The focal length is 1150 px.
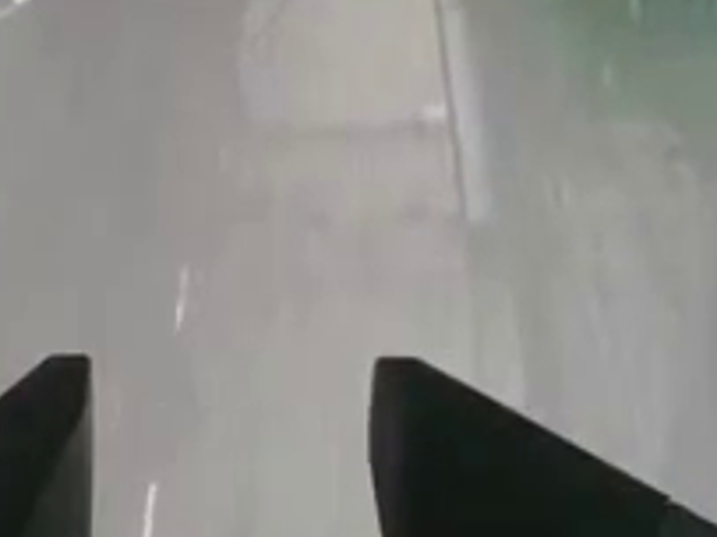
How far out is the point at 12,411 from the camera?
0.089 meters

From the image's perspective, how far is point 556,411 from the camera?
0.278m

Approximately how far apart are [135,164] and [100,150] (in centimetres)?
1.4

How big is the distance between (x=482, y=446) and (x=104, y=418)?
0.662 feet

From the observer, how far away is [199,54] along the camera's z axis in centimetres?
38.5

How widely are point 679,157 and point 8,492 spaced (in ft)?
0.960

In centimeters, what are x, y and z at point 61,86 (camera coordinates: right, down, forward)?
(-10.0, -6.2, 37.5)

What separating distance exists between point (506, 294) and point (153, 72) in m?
0.148

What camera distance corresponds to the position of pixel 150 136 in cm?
35.3

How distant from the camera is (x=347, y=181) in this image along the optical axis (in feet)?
1.103

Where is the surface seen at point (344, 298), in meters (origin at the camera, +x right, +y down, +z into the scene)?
(-0.005, 0.008, 0.304)

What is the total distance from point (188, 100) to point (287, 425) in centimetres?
13.5

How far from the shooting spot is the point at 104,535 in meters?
0.252

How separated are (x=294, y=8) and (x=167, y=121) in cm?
7.3

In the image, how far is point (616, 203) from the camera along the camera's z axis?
32.8cm

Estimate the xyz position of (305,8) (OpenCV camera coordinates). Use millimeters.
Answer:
(-20, -91, 403)

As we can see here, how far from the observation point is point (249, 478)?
0.865ft

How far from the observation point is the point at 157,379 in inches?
11.19
